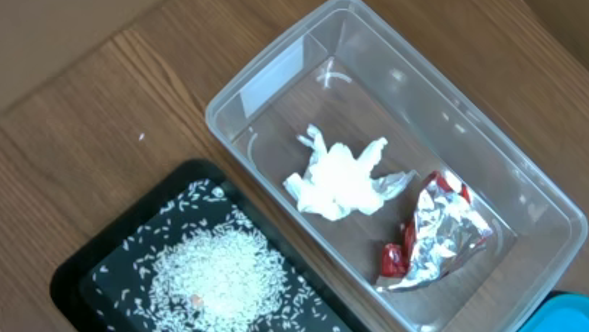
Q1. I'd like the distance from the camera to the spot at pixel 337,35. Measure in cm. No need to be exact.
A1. roughly 49 centimeters

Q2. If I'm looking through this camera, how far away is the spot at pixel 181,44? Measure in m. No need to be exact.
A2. roughly 0.53 meters

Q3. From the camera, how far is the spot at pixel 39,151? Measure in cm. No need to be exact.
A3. roughly 49 centimeters

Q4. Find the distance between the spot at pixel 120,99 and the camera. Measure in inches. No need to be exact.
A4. roughly 20 inches

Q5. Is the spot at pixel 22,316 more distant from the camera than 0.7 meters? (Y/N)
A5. N

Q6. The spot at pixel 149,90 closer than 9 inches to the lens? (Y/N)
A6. N

